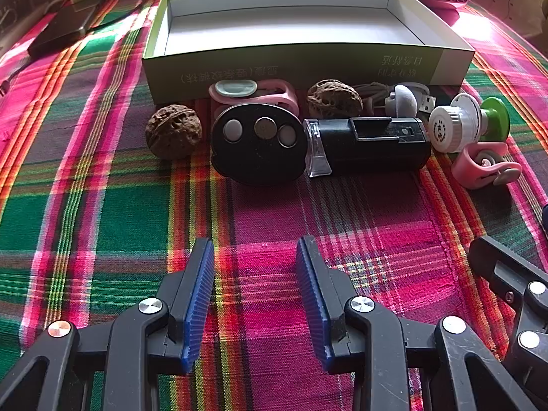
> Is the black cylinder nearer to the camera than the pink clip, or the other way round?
Should be the black cylinder.
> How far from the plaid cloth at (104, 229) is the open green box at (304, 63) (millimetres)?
Close to 146 mm.
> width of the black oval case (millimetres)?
Best guess: 45 mm.
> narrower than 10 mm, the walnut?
No
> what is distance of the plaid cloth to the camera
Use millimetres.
The plaid cloth sits about 136 mm away.
